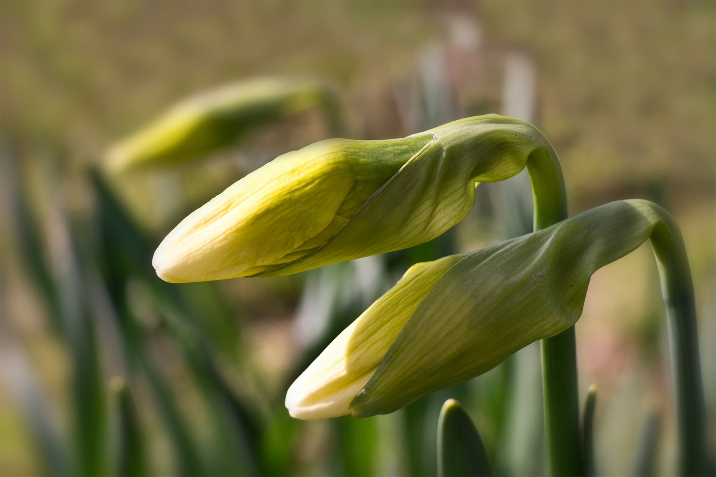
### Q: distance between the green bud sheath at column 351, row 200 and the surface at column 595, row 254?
Roughly 2 inches.

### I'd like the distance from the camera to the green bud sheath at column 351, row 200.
Roughly 5 inches.

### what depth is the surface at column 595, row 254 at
Roughly 5 inches.

